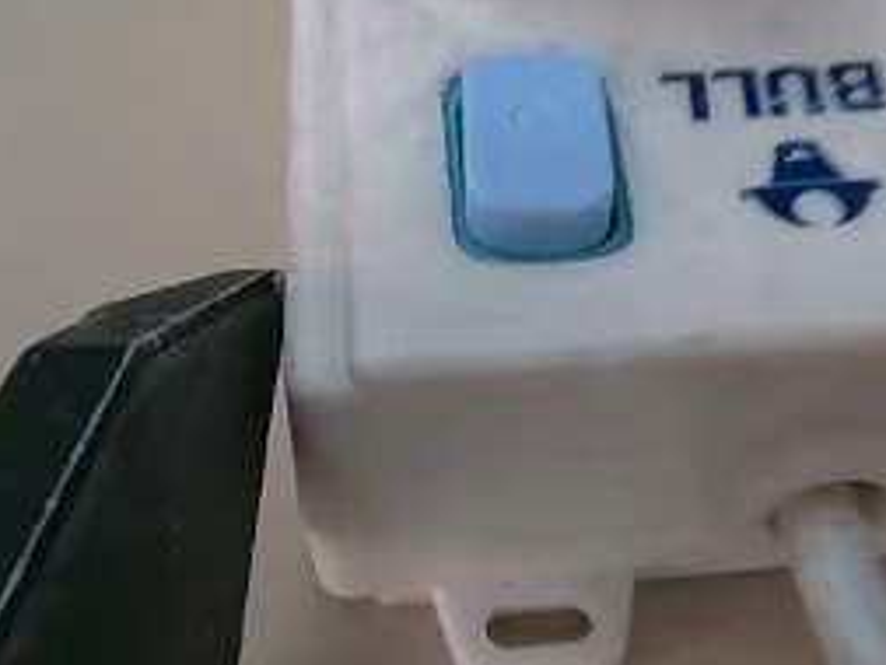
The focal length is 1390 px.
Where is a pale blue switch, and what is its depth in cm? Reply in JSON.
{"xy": [537, 110], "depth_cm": 9.9}
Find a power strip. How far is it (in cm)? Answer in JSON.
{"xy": [824, 295], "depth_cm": 9.2}
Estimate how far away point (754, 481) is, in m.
0.100
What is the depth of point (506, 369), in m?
0.089
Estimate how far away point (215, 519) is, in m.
0.088
